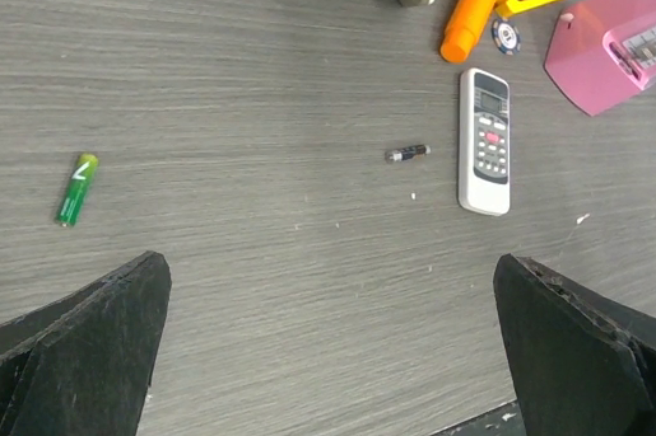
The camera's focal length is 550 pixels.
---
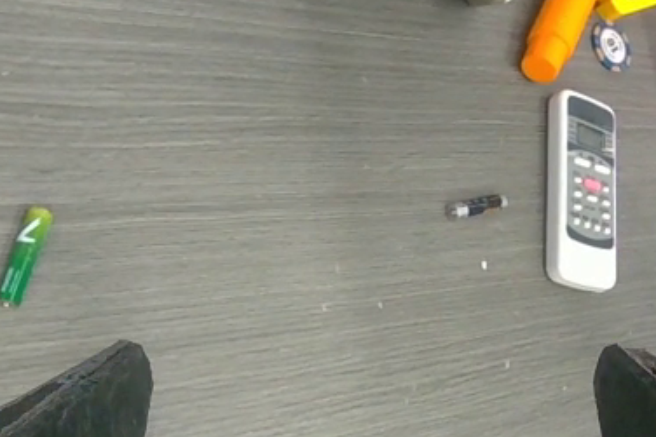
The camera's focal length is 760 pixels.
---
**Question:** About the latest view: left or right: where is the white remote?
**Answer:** right

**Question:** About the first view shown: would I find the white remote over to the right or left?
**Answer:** right

